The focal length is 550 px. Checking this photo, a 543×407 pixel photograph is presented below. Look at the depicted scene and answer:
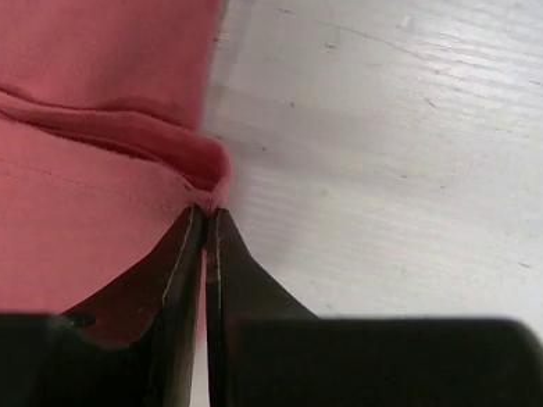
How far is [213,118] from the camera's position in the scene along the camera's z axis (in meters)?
0.162

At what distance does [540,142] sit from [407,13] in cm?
5.2

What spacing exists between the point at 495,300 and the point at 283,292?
0.395ft

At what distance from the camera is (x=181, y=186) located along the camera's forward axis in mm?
164

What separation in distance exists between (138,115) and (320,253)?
3.04 inches

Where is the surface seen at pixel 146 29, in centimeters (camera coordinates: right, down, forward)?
(-3.3, -4.5, 13.7)

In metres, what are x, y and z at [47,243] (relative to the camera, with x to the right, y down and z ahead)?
(-0.076, 0.014, 0.181)

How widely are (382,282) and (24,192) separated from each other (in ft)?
0.403

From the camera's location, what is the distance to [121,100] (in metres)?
0.150

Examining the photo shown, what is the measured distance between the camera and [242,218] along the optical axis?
0.184m

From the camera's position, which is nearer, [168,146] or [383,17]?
[383,17]

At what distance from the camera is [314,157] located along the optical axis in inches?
6.51

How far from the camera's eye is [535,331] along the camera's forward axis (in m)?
0.193

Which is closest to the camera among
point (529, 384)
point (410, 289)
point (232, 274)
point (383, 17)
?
point (529, 384)

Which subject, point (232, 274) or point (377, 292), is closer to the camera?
point (232, 274)

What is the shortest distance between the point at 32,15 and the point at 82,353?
0.125 meters

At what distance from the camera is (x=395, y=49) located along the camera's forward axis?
0.466 feet

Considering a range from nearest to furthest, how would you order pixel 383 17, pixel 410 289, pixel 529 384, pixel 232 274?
pixel 529 384 < pixel 232 274 < pixel 383 17 < pixel 410 289

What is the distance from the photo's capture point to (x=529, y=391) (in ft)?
0.114

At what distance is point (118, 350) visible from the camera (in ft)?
0.146

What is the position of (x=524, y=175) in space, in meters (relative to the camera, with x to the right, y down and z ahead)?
(0.071, -0.008, 0.159)

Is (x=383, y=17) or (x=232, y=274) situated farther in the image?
(x=383, y=17)
